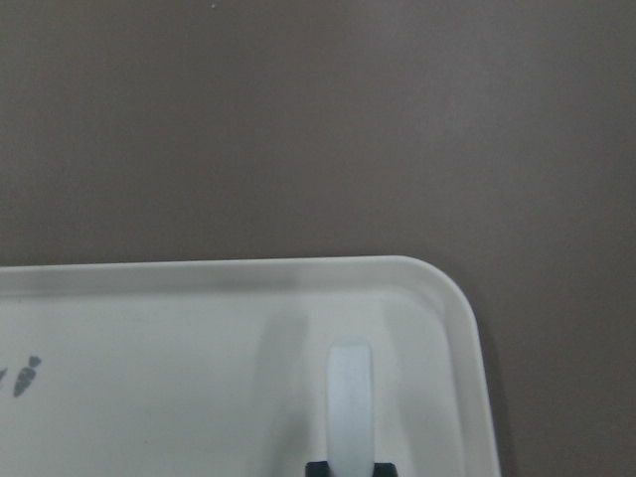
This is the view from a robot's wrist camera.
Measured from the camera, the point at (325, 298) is 214 millimeters away.
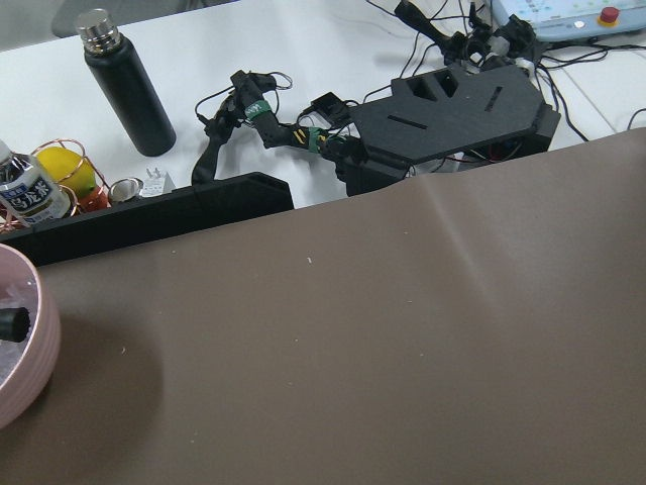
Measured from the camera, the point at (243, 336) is 481 millimeters away.
